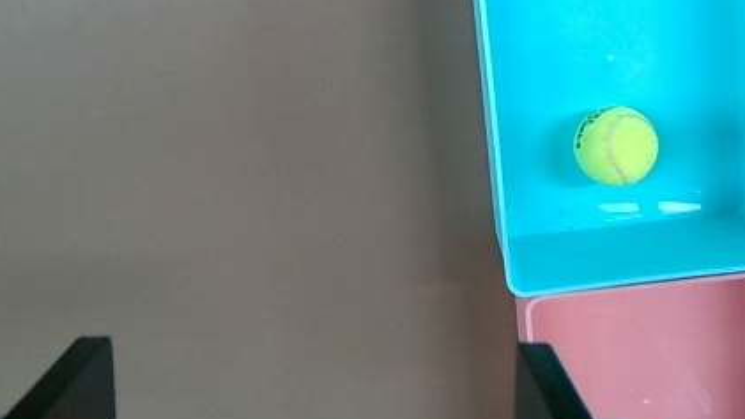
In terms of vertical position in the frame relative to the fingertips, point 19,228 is further up.
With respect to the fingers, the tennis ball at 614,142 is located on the right.
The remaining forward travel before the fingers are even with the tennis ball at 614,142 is 37.9 cm.
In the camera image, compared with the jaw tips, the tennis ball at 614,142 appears higher.
